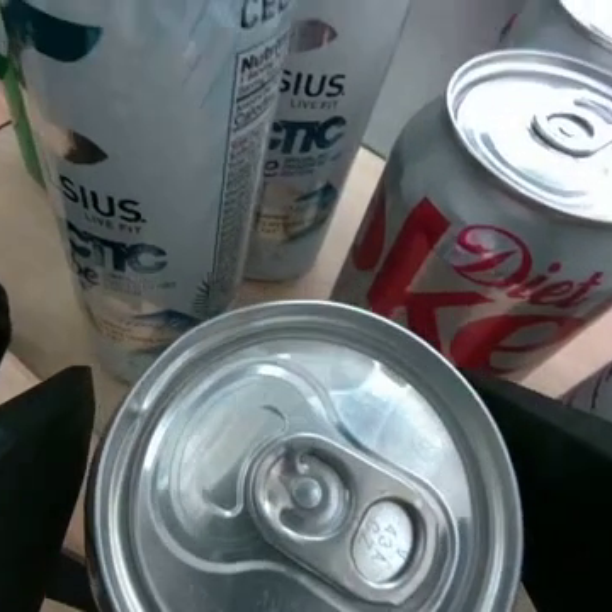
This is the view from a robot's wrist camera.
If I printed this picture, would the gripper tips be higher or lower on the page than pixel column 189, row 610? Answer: The gripper tips are higher in the picture.
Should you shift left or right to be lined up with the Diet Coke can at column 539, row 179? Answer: Right, judging by the image.
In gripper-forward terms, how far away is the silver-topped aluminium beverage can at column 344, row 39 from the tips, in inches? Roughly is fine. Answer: 2 in along the approach axis.
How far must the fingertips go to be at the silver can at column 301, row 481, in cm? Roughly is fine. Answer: It's 4 cm.
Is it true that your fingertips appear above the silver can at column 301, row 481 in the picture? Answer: Yes.
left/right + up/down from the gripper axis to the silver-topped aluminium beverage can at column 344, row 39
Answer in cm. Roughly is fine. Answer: Go 2 cm right and 7 cm up.
